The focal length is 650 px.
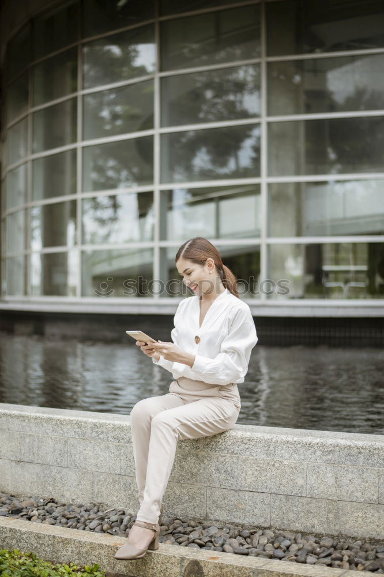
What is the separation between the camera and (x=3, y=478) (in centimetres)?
452

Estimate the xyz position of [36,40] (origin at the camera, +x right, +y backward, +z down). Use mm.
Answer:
(-4560, -19016, -7267)

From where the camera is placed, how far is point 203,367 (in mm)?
3727

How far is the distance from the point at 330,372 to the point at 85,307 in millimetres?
8895

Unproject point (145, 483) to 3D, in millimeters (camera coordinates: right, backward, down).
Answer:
(-265, -3660, 1102)

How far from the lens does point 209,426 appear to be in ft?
12.4

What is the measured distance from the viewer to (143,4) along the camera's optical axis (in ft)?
54.9

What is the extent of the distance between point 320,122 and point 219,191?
2897 millimetres

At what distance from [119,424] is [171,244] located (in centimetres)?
1234

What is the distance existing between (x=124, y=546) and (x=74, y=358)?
8.17 metres

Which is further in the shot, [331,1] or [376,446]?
[331,1]

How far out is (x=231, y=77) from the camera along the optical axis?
52.3 feet

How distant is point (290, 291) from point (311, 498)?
11.7 m

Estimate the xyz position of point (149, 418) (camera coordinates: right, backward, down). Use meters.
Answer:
(-0.25, -3.71, 0.74)

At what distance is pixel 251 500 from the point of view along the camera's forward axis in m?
3.82

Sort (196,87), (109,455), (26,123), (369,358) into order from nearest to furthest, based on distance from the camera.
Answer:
1. (109,455)
2. (369,358)
3. (196,87)
4. (26,123)

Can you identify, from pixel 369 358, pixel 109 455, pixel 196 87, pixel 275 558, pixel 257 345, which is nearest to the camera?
pixel 275 558

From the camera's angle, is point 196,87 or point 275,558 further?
point 196,87

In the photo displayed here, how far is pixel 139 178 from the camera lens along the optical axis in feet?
55.2

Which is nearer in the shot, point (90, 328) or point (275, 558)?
point (275, 558)

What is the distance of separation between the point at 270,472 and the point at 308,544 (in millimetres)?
434

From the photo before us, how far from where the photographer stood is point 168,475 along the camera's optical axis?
3.54 meters

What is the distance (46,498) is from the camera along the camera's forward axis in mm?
4387
